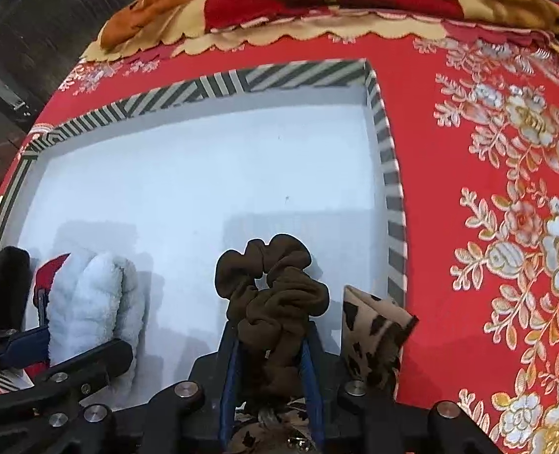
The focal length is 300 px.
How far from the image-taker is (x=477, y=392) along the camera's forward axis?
0.344ft

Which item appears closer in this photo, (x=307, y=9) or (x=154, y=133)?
(x=154, y=133)

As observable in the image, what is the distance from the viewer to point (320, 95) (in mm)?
182

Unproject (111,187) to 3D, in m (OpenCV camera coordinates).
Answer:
(-0.128, -0.033, 0.206)

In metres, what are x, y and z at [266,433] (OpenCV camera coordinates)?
(-0.004, 0.079, 0.096)

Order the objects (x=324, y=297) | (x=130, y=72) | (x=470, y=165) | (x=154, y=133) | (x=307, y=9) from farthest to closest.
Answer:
(x=130, y=72) → (x=307, y=9) → (x=154, y=133) → (x=470, y=165) → (x=324, y=297)

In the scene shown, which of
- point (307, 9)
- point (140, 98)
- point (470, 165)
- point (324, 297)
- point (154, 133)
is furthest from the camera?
point (307, 9)

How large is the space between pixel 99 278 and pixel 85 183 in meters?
0.135

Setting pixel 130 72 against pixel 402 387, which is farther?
pixel 130 72

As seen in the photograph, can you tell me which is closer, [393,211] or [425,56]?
[393,211]

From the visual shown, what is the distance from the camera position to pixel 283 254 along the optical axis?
128 millimetres

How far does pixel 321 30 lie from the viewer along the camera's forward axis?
0.237 meters

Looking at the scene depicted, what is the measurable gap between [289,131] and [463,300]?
14.0 centimetres

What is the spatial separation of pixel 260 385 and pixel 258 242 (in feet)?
0.201

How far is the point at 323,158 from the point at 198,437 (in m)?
0.152

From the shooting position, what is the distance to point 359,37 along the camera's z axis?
227mm

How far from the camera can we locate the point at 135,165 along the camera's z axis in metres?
0.208

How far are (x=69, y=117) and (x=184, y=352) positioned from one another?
338 millimetres

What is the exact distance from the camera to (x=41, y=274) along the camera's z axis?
168 mm

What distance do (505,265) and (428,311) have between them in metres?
0.053

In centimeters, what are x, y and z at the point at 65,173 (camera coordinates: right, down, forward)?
(-20.4, -5.6, 23.5)

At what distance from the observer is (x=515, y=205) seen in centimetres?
13.7

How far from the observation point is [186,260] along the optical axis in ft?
0.535
